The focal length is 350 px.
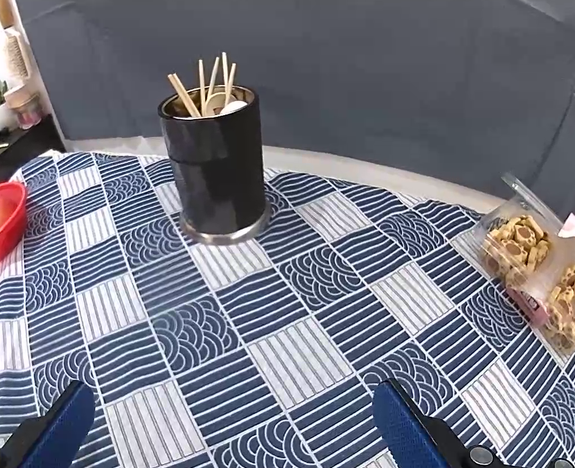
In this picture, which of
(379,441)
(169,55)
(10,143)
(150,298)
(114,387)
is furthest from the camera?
(10,143)

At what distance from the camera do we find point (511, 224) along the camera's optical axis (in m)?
0.39

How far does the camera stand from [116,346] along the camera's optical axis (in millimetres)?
299

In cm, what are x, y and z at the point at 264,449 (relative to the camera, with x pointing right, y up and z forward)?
(-1.3, -17.1, 23.9)

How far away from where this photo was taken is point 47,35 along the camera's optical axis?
478 millimetres

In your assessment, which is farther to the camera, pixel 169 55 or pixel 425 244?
pixel 169 55

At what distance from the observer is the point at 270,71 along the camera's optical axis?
47.2 cm

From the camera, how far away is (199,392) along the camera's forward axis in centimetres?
27.3

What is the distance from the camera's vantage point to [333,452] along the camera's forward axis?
0.784ft

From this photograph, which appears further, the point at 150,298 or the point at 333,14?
the point at 333,14

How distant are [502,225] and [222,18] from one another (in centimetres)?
46.7

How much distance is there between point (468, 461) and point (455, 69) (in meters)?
0.46

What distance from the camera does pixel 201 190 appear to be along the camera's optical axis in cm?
36.0

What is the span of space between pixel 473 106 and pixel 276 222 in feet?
1.07

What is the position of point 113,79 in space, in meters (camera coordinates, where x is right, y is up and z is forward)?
(-0.299, 0.296, 0.532)

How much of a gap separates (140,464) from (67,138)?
0.72 meters

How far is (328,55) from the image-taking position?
0.43m

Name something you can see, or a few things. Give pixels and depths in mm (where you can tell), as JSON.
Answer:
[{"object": "snack packet", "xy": [540, 272]}, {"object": "spoon", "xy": [225, 103], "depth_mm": 370}]
